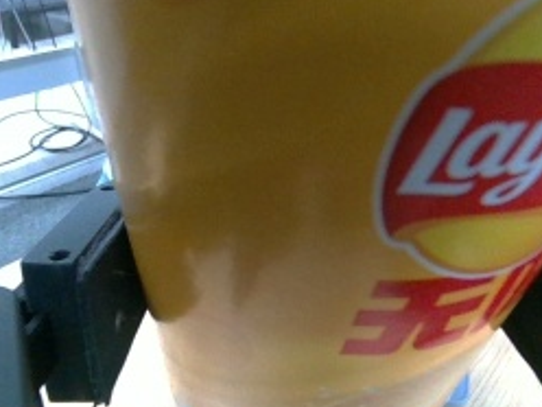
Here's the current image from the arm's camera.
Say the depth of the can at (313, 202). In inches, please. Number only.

2.0

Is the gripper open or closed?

The gripper is open, with its fingers spread around the container.

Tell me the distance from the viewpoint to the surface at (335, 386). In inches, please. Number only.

2.8

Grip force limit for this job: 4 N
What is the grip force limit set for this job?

4 N

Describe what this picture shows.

A large yellow-orange Lay's container fills most of a close-up view, with a black gripper finger at the left and cables on the floor in the background.

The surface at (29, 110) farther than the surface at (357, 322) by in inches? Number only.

86.0

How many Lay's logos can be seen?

One

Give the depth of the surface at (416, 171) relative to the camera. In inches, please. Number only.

1.9

